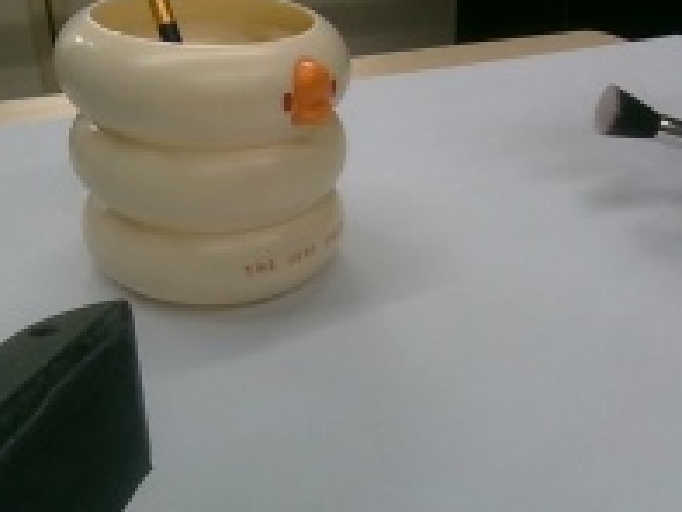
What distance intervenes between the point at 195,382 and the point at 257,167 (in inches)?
2.99

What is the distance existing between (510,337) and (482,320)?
1.4 centimetres

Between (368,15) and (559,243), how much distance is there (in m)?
1.626

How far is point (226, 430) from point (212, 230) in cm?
7.3

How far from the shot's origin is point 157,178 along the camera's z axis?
262 mm

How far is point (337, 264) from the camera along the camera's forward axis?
32.4cm

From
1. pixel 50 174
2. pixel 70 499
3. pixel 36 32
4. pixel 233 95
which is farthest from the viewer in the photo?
pixel 36 32

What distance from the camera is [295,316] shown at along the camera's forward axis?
0.960 ft

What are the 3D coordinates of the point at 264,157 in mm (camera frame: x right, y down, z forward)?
(-25, -34, 264)

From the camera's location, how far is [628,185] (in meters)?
0.405

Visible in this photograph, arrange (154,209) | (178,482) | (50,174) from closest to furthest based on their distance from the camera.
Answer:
(178,482)
(154,209)
(50,174)

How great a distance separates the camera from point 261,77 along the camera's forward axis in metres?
0.249

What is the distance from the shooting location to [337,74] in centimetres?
27.2

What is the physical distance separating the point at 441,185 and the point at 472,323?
123 millimetres

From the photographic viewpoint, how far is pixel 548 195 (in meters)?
0.390

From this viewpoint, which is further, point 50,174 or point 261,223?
point 50,174

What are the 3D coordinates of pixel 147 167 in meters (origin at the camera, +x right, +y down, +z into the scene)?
(-0.064, -0.029, 0.262)

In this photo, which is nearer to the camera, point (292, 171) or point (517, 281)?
point (292, 171)

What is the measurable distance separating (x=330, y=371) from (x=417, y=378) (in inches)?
1.20

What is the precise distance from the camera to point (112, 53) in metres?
0.251

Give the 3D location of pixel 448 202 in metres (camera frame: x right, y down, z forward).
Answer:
(0.055, -0.027, 0.378)

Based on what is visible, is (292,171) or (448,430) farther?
(292,171)

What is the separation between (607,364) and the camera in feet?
0.884
